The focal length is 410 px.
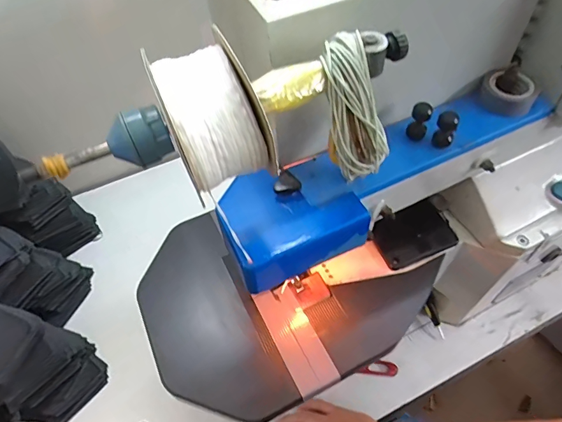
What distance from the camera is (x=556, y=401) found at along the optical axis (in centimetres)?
113.0

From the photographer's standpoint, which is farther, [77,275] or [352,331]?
[77,275]

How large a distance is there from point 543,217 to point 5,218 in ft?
2.168

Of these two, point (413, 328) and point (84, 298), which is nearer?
point (413, 328)

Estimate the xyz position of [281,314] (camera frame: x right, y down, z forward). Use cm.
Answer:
(0.0, 10.3, 40.7)

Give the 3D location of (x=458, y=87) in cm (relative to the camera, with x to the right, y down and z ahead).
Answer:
(17.5, -12.2, 39.8)

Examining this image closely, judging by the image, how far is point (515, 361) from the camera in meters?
1.140

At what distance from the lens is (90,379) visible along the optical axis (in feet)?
1.800

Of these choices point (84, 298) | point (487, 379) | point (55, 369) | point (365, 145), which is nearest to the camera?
point (365, 145)

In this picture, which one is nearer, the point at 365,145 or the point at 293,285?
the point at 365,145

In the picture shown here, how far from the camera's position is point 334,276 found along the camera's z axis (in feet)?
1.401

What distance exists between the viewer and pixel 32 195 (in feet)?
1.937

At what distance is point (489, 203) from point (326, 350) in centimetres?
25.6

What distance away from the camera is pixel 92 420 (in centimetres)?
53.0

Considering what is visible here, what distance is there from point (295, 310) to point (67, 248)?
0.427 meters

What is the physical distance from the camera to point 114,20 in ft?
2.012

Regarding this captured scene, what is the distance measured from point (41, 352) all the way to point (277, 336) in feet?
1.013

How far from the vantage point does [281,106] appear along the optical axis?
0.244m

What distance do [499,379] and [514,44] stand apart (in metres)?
1.074

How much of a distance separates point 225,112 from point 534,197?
361 mm

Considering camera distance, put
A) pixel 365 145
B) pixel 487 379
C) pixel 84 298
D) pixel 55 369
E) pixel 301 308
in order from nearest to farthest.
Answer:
1. pixel 365 145
2. pixel 301 308
3. pixel 55 369
4. pixel 84 298
5. pixel 487 379

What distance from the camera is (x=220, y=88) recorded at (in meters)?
0.211

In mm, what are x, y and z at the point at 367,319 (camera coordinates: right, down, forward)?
(86, 107, 403)
